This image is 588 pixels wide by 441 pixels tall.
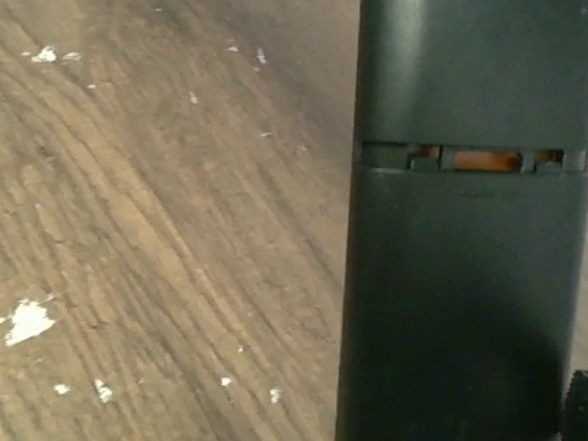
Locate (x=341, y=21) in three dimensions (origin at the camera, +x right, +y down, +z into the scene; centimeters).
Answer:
(3.7, -15.8, 45.2)

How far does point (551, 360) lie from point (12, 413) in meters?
0.202

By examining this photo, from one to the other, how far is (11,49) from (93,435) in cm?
21.7

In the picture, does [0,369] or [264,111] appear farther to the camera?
[264,111]

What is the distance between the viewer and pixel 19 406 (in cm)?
22.2

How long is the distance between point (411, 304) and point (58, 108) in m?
0.270

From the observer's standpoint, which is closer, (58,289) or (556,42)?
(556,42)

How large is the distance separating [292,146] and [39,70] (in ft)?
0.500

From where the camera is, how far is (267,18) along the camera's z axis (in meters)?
0.418

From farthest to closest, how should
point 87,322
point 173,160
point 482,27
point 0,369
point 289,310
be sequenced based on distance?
point 173,160 → point 289,310 → point 87,322 → point 0,369 → point 482,27

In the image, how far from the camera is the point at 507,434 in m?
0.094

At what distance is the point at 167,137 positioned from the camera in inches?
12.66

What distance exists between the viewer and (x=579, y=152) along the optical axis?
90mm

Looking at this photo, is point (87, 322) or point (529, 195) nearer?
point (529, 195)

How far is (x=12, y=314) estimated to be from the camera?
239mm

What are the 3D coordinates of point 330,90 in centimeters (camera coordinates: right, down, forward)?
(2.6, -9.1, 39.9)

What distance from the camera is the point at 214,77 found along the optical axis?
0.363 m

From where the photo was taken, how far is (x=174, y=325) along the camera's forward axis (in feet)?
0.865

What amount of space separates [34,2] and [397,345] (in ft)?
1.119

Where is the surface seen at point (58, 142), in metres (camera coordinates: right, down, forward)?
(-0.122, -0.041, 0.293)

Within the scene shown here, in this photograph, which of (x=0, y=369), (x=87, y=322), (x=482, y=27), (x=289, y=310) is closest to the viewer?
(x=482, y=27)

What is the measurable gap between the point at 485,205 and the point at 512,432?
0.121ft

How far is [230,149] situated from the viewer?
334 millimetres
